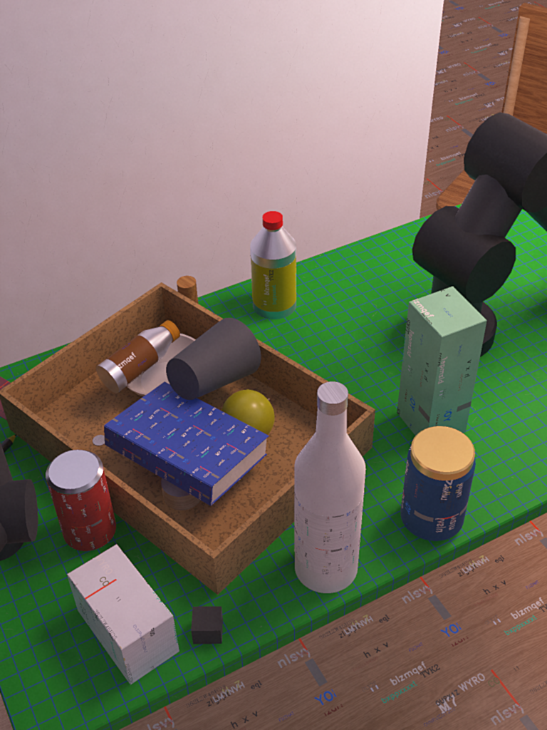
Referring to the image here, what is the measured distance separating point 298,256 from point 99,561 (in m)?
1.039

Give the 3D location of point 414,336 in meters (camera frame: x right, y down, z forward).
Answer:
(0.178, -0.036, 1.181)

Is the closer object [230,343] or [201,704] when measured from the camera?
[230,343]

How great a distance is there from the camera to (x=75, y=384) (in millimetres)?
1349

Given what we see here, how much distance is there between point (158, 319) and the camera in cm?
142.7

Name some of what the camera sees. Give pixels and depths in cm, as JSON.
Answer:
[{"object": "jar", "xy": [437, 483], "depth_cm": 107.1}, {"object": "bottle", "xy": [273, 269], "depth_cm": 138.1}]

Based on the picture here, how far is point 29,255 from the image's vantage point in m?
1.629

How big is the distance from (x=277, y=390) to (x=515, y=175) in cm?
43.4

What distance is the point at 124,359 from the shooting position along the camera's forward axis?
1271 mm

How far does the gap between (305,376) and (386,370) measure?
0.521 ft

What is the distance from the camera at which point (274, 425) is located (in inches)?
50.75

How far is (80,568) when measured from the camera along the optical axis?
104.2 centimetres

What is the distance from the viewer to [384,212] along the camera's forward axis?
6.552ft

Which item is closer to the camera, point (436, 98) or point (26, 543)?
point (26, 543)

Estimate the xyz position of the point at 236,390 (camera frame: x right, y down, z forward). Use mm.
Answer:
(-54, 36, 1338)

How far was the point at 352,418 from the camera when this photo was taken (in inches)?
48.86

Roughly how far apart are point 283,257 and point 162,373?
244mm

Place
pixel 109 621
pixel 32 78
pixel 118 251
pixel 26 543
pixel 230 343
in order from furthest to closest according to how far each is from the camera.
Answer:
pixel 118 251
pixel 32 78
pixel 230 343
pixel 26 543
pixel 109 621
